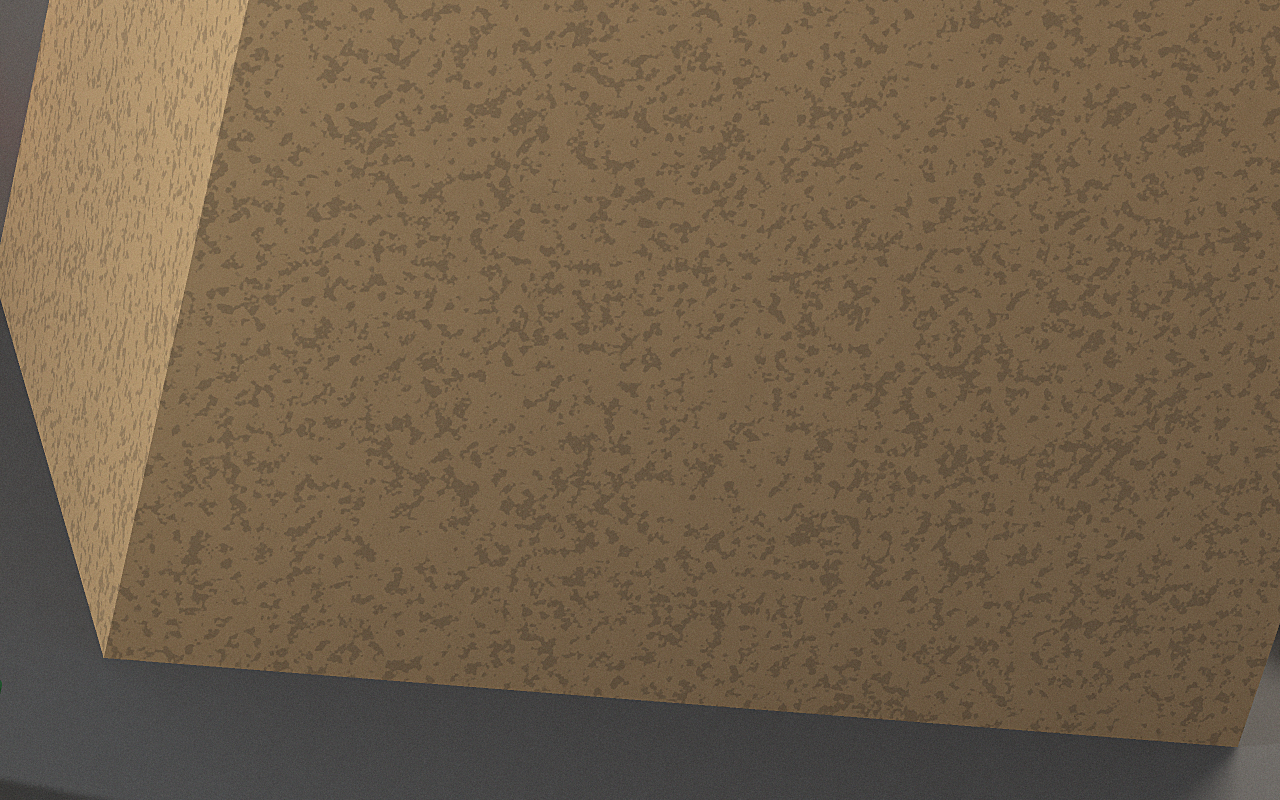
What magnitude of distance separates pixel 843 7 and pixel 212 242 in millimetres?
155

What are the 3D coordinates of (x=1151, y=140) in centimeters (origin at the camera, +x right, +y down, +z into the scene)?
(12.2, -6.2, 115.1)

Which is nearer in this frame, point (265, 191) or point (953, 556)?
point (265, 191)

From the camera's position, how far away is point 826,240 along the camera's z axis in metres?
1.142

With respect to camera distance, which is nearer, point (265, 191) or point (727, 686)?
point (265, 191)

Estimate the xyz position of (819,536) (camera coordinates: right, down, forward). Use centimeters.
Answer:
(4.4, 3.3, 118.2)

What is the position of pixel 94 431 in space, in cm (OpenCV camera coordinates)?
(-13.4, 0.8, 118.1)

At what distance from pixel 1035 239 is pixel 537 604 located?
150mm

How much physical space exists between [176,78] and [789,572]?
194mm

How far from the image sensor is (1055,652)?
1.217m

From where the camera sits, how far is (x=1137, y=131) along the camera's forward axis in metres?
1.149

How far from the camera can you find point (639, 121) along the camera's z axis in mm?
1114

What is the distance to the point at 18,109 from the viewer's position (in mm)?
1420

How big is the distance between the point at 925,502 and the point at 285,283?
17.7cm

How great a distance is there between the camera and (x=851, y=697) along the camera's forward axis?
3.963ft

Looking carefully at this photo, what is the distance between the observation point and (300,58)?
1.085 meters

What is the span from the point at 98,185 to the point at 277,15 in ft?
0.458

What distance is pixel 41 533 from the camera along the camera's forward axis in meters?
1.195

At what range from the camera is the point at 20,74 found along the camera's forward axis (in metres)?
1.443

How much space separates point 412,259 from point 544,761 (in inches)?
5.06

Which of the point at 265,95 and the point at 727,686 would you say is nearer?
the point at 265,95
